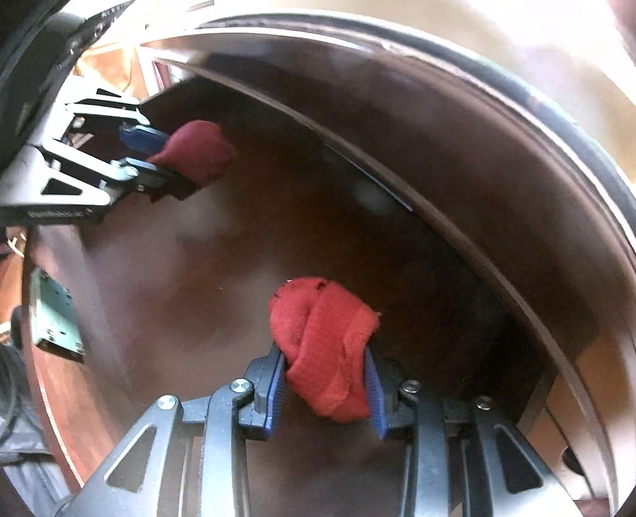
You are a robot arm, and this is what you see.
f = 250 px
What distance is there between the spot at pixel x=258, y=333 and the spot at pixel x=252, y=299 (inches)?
1.0 inches
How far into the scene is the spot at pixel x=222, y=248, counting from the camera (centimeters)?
About 20.1 centimeters.
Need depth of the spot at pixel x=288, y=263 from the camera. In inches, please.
Approximately 7.7 inches.
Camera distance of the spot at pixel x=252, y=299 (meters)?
It's 0.180 meters away.
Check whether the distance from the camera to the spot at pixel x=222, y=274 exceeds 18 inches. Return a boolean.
False
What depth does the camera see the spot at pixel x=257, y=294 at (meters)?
Estimated at 0.182 meters.
